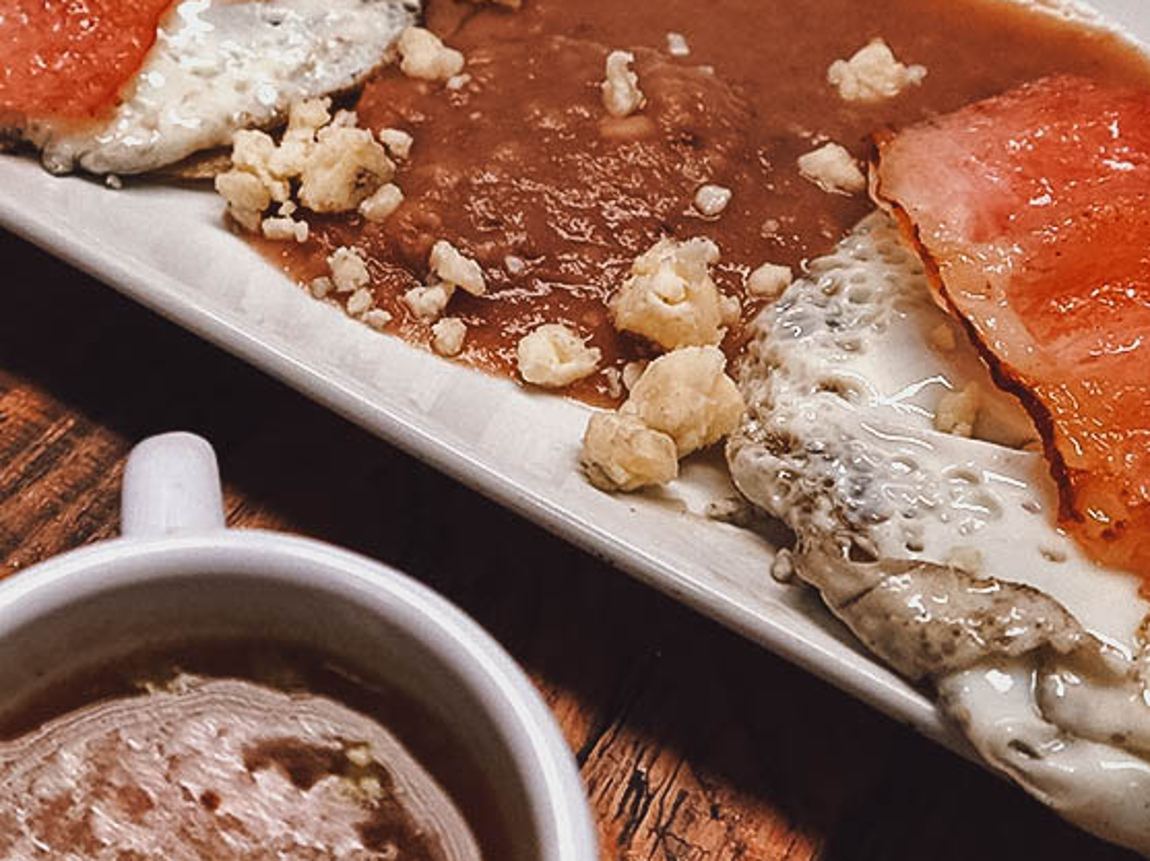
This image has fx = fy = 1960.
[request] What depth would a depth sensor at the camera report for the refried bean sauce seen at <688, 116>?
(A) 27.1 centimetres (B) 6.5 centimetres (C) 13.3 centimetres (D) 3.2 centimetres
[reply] A
